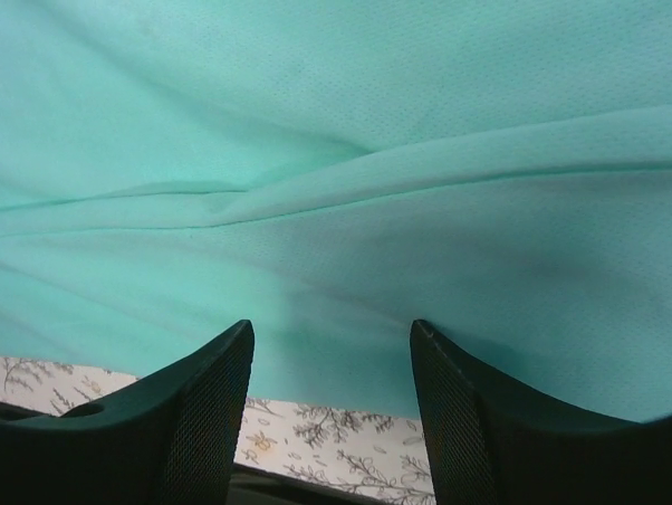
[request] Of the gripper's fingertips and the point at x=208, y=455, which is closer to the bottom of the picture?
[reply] the point at x=208, y=455
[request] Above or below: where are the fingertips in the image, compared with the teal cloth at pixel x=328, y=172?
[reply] below
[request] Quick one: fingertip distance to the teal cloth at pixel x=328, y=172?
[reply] 52 millimetres
